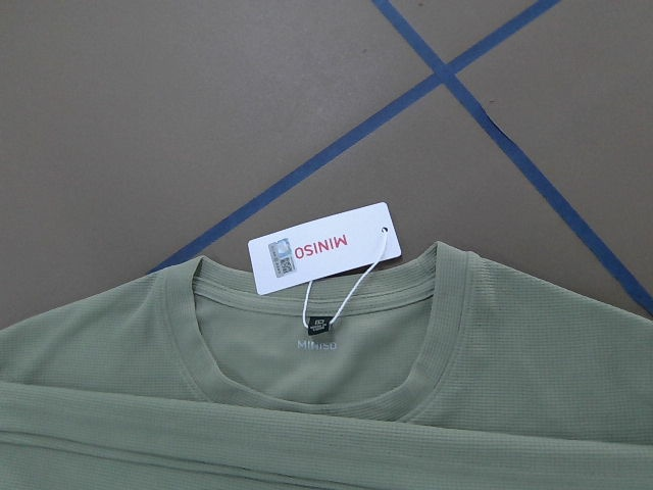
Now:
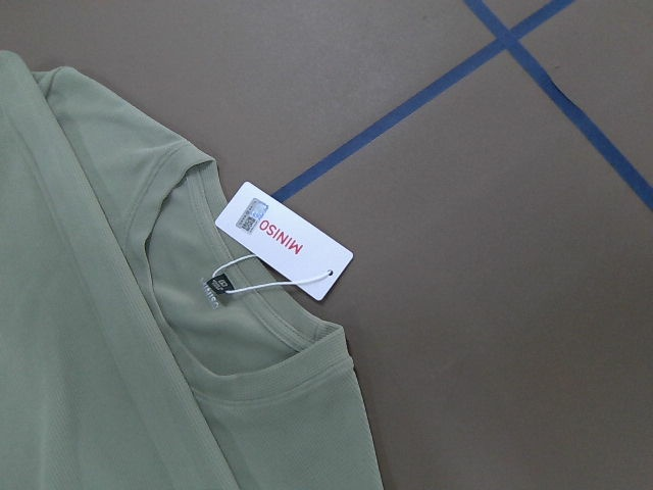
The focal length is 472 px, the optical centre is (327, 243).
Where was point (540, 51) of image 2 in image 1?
[475, 85]
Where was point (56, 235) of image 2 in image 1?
out of view
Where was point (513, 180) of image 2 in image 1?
[452, 212]
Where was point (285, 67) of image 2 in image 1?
[227, 98]
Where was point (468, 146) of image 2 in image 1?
[408, 178]
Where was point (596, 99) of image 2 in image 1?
[529, 132]
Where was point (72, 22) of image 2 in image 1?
[8, 50]
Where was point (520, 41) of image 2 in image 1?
[457, 75]
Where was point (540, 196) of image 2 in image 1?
[477, 228]
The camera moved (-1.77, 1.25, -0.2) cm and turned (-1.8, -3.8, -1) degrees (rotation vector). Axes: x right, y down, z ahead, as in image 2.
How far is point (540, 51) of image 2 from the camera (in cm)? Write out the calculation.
Match in image 1: (475, 85)
Lens distortion: small
Corrected for the turn = (475, 85) rotated by (1.8, 3.8, 1) degrees = (515, 67)
Parallax in x = 515 - 540 = -25 px
Pixels from centre = 515 - 327 = 188 px
Depth = (focal length * move right - pixels from centre * move ahead) / parallax = (472 * (-1.77) - 188 * (-0.2)) / (-25) = (-835.44 - (-37.6)) / (-25) = -797.84 / (-25) = 31.9 cm
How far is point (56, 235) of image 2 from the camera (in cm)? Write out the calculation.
Match in image 1: out of view, so can't triangulate
Depth by eye ≈ 37.2 cm
